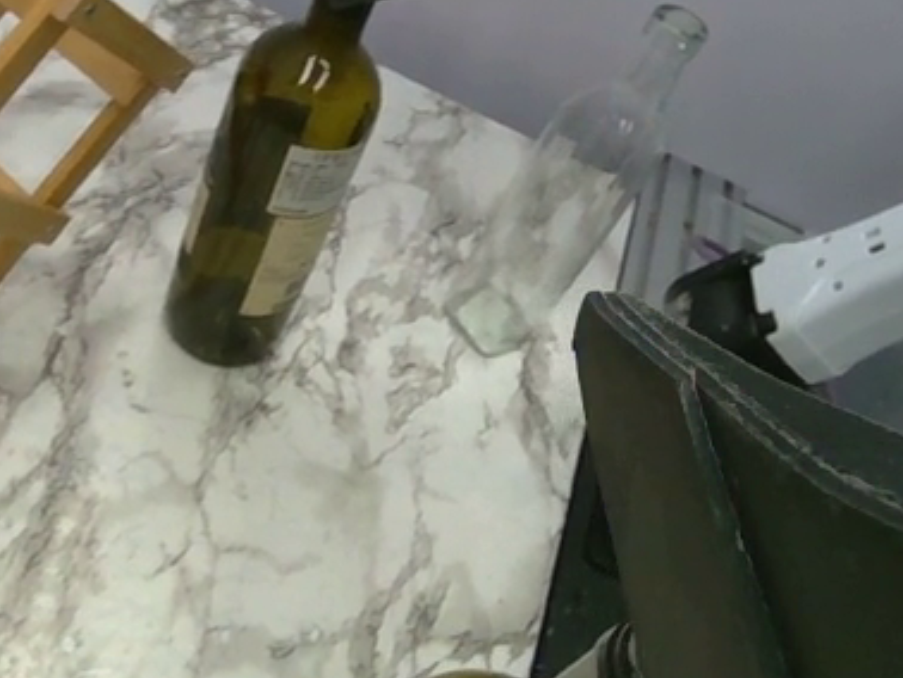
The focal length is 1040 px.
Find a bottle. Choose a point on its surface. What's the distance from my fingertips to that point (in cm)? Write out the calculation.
Where the fingertips would meet: at (278, 318), depth ≈ 14.9 cm
Bottle: at (591, 161), depth ≈ 57.8 cm
Forward = object depth - fingertip depth = 57.8 - 14.9 = 42.9 cm
Right of the fingertips ≈ 15.3 cm
Down from the fingertips ≈ -3.3 cm
Straight-line distance = √(forward² + right² + down²) = √(42.9² + 15.3² + (-3.3)²) = 45.7 cm
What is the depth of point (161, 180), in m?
0.700
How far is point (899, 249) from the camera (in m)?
0.507
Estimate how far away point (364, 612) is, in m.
0.532
